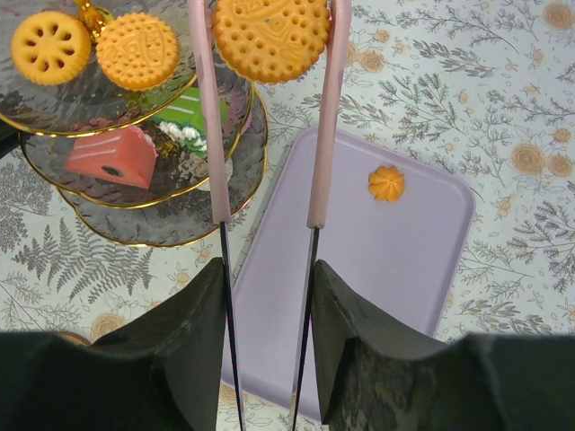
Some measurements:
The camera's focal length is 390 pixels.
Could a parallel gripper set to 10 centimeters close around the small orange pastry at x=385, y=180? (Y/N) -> Y
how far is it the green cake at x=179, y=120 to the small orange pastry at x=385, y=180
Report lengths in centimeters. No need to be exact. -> Best guess: 25 centimeters.
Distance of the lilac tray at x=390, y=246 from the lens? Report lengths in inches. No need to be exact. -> It's roughly 17 inches from the lens.
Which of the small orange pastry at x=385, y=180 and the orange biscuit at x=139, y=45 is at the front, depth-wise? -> That's the orange biscuit.
